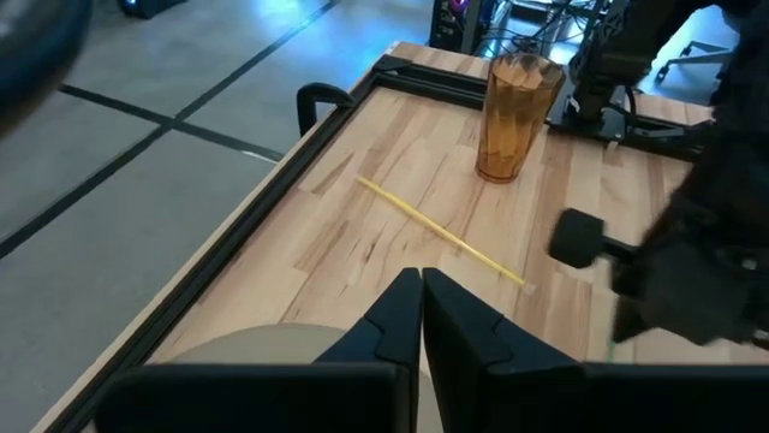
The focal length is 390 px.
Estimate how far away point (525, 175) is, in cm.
57.0
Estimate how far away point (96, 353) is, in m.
1.23
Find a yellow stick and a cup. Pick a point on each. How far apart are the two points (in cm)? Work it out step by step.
Yellow stick: pixel (364, 181), depth ≈ 55.3 cm
Cup: pixel (526, 78), depth ≈ 44.5 cm
Offset in the image plane ≈ 22.0 cm
Depth offset = 55.3 − 44.5 = 10.8 cm
Straight-line distance = √(offset in the image plane² + depth offset²) = √(22.0² + 10.8²) = 24.5 cm
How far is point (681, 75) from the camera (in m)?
2.49
